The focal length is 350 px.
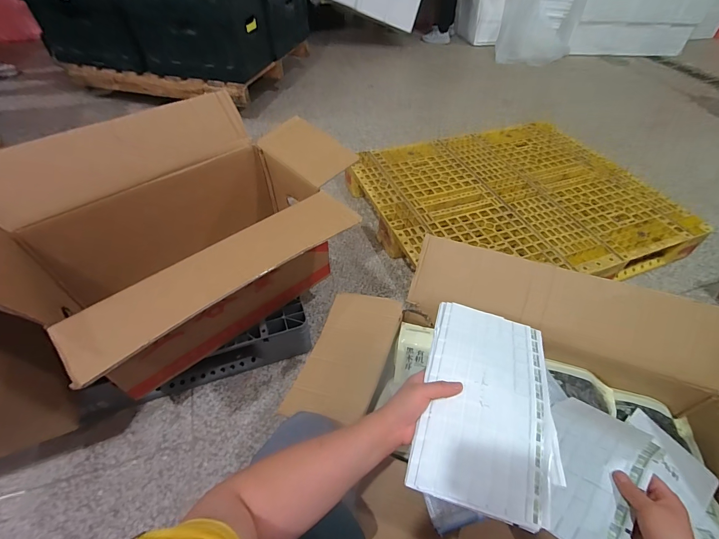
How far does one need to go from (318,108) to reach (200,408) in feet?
6.735

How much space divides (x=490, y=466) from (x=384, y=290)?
92.2cm

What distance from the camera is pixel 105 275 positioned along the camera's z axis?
37.44 inches

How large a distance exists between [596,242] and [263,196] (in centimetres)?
123.9

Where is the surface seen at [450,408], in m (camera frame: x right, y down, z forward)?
(0.119, 0.182, 0.442)

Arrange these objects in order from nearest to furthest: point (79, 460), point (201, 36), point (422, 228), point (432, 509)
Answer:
point (432, 509) < point (79, 460) < point (422, 228) < point (201, 36)

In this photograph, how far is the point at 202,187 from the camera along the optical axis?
3.428ft

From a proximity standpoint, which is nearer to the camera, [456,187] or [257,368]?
[257,368]

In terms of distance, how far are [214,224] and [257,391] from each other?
533 mm

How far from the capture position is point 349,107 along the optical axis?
2471 mm

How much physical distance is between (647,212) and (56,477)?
221.2 cm

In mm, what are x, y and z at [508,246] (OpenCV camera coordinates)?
(555, -85, 1259)

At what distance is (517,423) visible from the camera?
0.414 m

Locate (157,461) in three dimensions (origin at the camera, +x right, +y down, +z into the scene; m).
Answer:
(-0.525, 0.504, 0.919)

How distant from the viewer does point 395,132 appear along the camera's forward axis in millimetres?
2268

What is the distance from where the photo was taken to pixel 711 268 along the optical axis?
1455 millimetres

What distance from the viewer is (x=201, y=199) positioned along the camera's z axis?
105.9 centimetres

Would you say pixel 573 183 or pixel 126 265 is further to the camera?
pixel 573 183

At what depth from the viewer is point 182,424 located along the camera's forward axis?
0.980m

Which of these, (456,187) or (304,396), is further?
(456,187)

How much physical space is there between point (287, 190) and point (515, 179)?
3.565 feet

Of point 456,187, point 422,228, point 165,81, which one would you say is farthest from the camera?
point 165,81

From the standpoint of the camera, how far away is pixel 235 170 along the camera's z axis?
3.531ft
